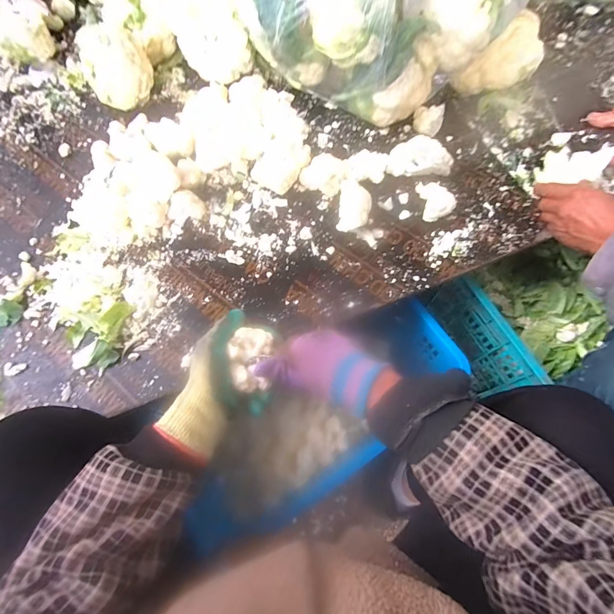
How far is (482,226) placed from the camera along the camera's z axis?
0.62m

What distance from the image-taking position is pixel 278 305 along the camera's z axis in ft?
1.86

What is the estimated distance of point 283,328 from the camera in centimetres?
55.3

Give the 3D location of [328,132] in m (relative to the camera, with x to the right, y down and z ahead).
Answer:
(0.044, -0.353, 0.722)

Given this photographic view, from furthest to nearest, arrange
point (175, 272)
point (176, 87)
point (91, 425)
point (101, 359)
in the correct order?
point (176, 87) → point (175, 272) → point (101, 359) → point (91, 425)

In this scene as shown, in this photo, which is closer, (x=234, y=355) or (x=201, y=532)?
(x=234, y=355)

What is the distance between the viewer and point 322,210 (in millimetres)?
638

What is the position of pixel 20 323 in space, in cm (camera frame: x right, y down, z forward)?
(-46.1, 2.6, 57.4)

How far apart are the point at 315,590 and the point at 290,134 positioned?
64.6cm

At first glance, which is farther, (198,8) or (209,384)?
(198,8)

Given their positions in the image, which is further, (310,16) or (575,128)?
(575,128)

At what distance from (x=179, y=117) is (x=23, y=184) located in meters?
0.32

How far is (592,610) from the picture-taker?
0.708 feet

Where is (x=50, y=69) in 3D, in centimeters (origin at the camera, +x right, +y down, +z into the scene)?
(-56.6, -52.6, 79.1)

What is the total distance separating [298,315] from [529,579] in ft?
1.29

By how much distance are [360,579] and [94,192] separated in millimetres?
715

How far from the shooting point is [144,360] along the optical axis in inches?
21.26

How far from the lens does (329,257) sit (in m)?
0.60

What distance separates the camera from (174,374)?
0.54 m

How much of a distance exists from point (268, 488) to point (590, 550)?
52.4cm

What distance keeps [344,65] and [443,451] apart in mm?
601

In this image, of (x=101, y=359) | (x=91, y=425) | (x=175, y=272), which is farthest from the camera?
(x=175, y=272)

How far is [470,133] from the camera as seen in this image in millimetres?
721
